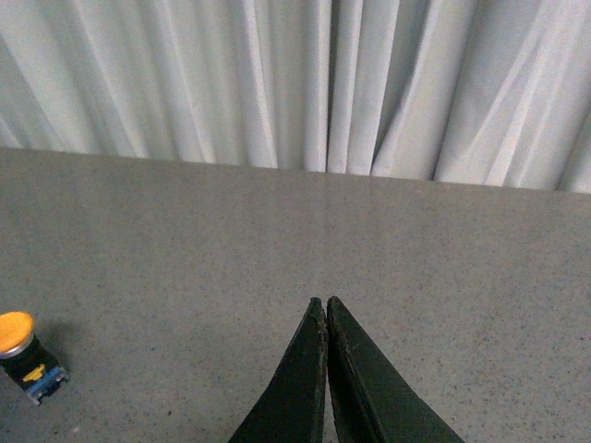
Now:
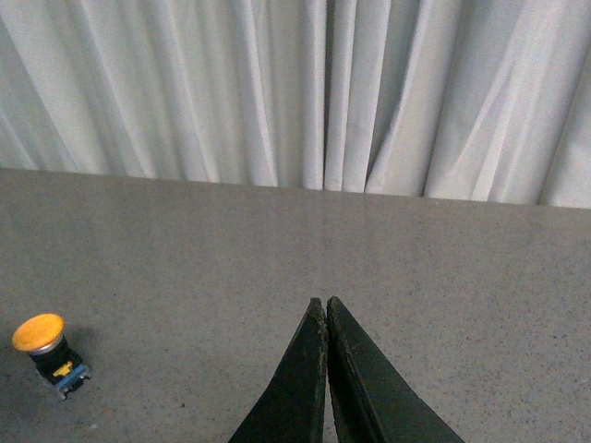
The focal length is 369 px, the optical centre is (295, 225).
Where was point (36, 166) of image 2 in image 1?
[20, 144]
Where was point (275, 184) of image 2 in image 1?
[275, 165]
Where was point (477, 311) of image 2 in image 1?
[495, 308]
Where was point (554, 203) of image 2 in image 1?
[576, 189]
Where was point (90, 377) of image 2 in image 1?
[68, 380]
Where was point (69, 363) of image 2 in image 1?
[42, 366]
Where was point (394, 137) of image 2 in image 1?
[405, 115]
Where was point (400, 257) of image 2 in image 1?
[409, 247]
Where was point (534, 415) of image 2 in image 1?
[562, 430]
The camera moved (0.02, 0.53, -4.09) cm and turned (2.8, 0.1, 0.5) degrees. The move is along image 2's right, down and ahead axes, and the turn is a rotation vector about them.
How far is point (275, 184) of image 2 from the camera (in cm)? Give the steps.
Same point in image 1: (275, 165)
Lens distortion: small
Corrected for the turn = (275, 165) rotated by (-2.8, -0.1, -0.5) degrees = (274, 184)
Shift in x = 274 - 275 = -1 px, too small to triangulate
Depth ≈ 69.4 cm
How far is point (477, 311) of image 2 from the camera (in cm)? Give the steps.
Same point in image 1: (495, 308)
Lens distortion: small
Corrected for the turn = (495, 308) rotated by (-2.8, -0.1, -0.5) degrees = (497, 325)
Shift in x = 497 - 477 = 20 px
Pixels from centre = 497 - 295 = 202 px
Depth = (focal length * move right - pixels from centre * move ahead) / shift = (369 * 0.02 - 202 * (-4.09)) / 20 = (7.38 - (-826.18)) / 20 = 833.56 / 20 = 41.7 cm
